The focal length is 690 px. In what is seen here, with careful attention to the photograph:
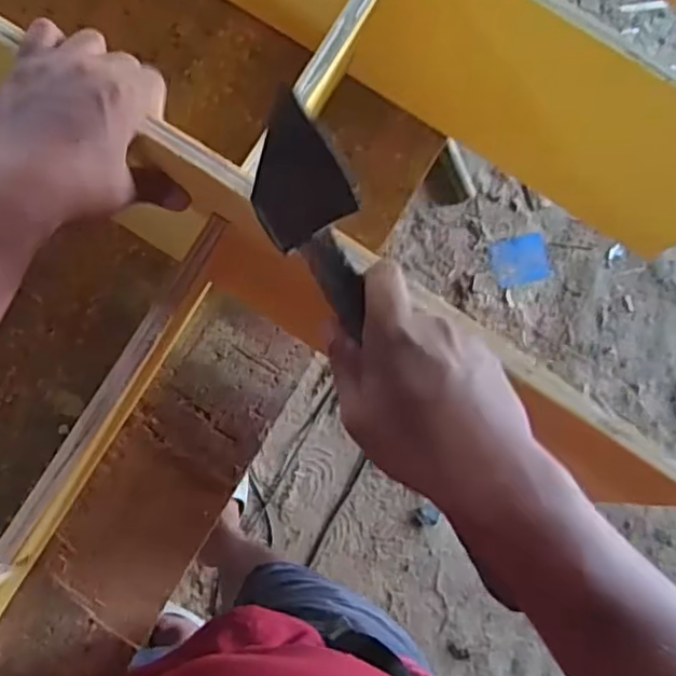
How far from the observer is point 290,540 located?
150.9 cm

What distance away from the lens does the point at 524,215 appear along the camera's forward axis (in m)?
1.867

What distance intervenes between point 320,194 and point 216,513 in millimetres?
389

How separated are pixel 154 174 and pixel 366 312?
0.182 meters

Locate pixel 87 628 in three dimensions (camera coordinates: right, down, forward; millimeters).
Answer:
(-232, 266, 585)

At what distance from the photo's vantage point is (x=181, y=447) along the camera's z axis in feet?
2.111

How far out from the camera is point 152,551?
24.27 inches

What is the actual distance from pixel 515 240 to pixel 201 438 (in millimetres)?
1338

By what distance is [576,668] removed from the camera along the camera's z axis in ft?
1.170

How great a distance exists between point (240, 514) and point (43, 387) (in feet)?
2.819

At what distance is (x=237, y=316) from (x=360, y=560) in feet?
3.374

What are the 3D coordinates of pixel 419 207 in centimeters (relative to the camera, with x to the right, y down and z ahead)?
(16.9, -30.8, 177.6)

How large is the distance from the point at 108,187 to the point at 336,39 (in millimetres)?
236

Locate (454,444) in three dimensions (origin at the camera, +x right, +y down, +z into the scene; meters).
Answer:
(0.053, 0.057, 0.368)

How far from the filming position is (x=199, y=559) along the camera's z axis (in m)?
1.448

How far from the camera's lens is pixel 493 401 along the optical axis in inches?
15.05

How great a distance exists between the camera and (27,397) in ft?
2.020

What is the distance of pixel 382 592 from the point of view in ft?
5.122
